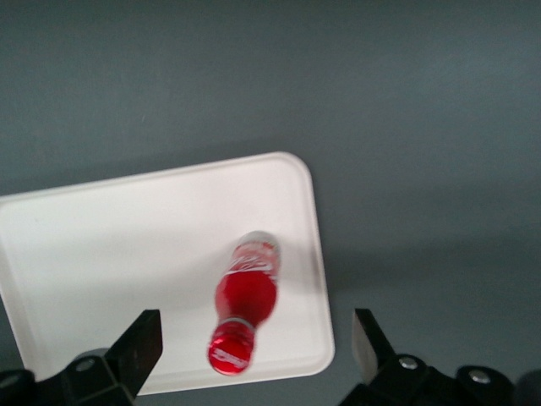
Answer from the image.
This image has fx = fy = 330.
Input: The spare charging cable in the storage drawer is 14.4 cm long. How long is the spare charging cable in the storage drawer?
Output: 14.4 cm
Input: What is the distance between the camera and the spot at (198, 243)?
Output: It's 0.371 m away.
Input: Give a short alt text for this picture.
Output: Small red bottle on a white tray
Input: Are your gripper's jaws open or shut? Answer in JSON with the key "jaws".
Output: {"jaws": "open"}
Input: Compute the depth of the tray at (127, 245) in camera coordinates.
Output: 0.374 m, roughly.
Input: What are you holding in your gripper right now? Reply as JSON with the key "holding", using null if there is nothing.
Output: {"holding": null}
